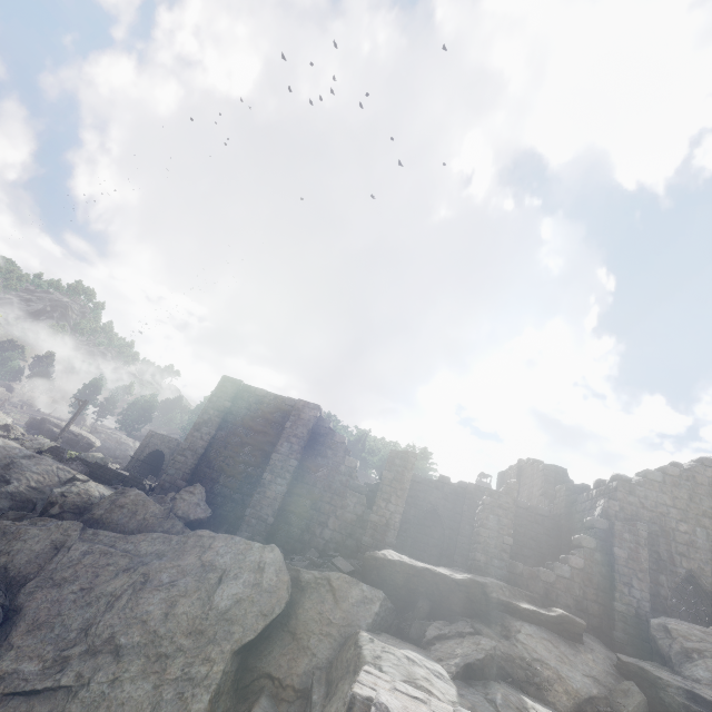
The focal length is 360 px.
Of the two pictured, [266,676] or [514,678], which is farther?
[514,678]

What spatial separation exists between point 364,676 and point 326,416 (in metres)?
71.4

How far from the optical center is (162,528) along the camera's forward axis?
44.5 feet

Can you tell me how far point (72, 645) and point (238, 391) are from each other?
11.6 meters

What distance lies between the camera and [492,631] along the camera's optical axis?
1127 centimetres

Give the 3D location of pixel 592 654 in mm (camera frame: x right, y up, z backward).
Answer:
(7616, -9623, -11469)

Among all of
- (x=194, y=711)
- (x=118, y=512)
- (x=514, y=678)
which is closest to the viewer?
(x=194, y=711)

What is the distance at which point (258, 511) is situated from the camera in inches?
635

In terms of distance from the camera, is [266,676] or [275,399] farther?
[275,399]

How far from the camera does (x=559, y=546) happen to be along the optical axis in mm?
19500

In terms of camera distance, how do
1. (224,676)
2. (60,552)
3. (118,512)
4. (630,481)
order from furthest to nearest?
(630,481)
(118,512)
(60,552)
(224,676)

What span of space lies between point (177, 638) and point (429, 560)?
45.9 ft

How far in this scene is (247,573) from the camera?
10.9 m

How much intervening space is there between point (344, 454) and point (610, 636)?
12496 millimetres

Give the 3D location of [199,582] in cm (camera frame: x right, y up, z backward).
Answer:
(-476, -689, -1084)

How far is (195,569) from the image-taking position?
1118cm

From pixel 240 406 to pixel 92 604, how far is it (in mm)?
9936

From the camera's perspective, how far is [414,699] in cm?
423

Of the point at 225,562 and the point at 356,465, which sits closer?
the point at 225,562

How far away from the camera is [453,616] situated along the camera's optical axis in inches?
467

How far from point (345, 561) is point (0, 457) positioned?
19.6 meters

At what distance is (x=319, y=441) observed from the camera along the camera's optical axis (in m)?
17.9

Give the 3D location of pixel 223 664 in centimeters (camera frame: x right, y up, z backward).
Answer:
(-330, -767, -884)
